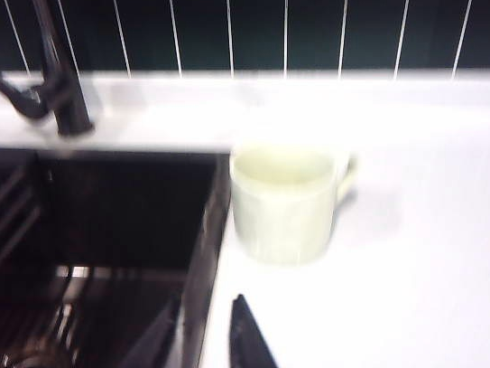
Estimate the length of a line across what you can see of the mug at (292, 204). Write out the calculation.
Physical span ≈ 11.0 cm
Opposite edges: (292, 138), (292, 264)
Span in the image = 264 - 138 = 126 px
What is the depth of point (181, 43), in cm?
58.8
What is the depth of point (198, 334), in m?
0.301
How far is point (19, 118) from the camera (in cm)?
61.8
